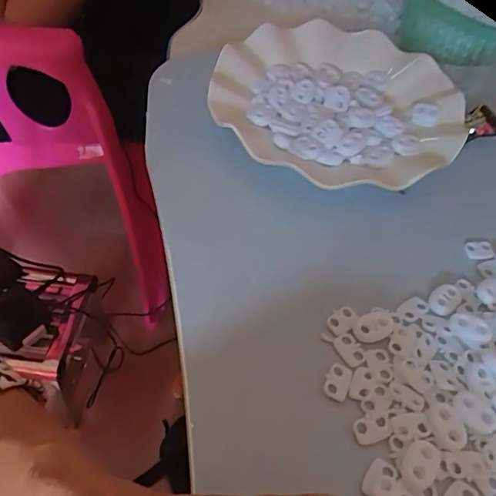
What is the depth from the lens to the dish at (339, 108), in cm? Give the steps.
Opposite edges: (220, 53), (461, 151)
Real size across the view ~ 19.1 cm
Apparent size = sqrt((461 - 220)**2 + (151 - 53)**2) = 260 px
Focal length ~ 510 px
Depth = focal length * real size / apparent size = 510 * 19.1 / 260 = 37.5 cm
